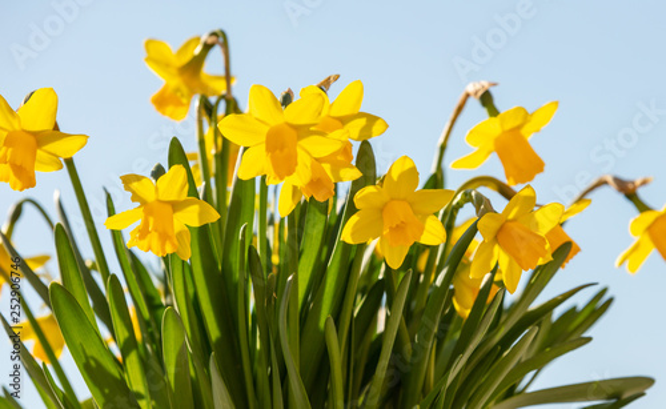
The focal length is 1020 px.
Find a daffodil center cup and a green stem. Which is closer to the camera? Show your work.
Daffodil center cup: pixel (281, 149), depth ≈ 41.0 cm
Green stem: pixel (88, 219), depth ≈ 48.9 cm
Compare the depths: 41.0 < 48.9
Closer to the camera: daffodil center cup
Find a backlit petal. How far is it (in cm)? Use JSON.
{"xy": [60, 143], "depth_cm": 42.7}
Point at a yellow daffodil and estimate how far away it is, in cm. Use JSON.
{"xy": [279, 136], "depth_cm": 41.2}
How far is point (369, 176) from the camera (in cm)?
46.3
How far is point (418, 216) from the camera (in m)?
0.44
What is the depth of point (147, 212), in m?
0.43
